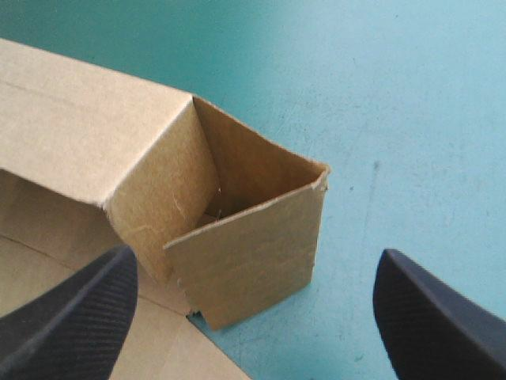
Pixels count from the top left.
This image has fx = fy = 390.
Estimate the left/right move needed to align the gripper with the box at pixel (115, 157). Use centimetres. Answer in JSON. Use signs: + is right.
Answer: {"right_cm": -9.4}
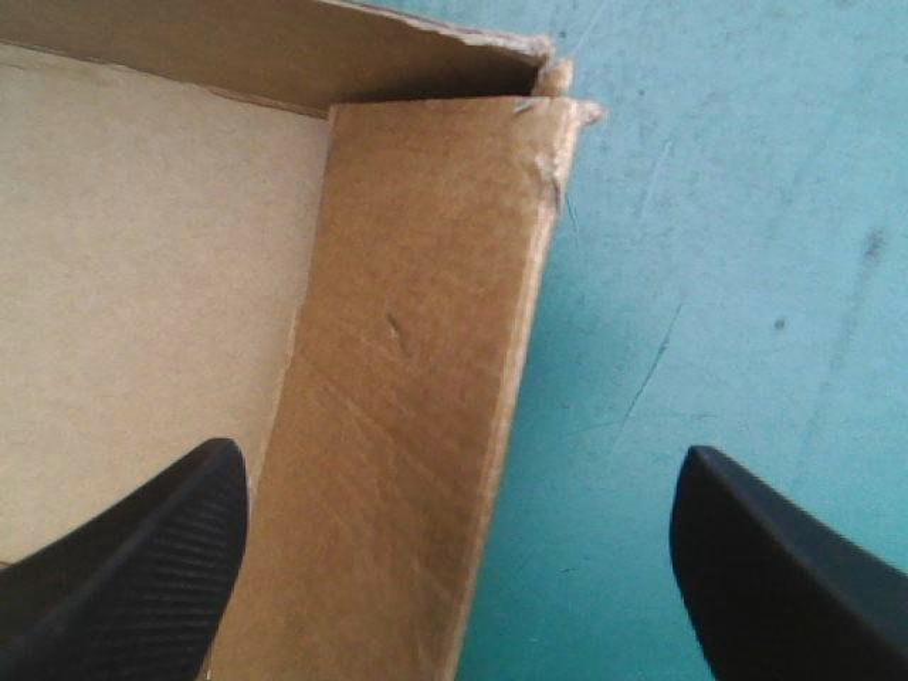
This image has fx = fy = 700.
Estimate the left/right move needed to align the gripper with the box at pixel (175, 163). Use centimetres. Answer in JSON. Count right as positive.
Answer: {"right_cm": -9.3}
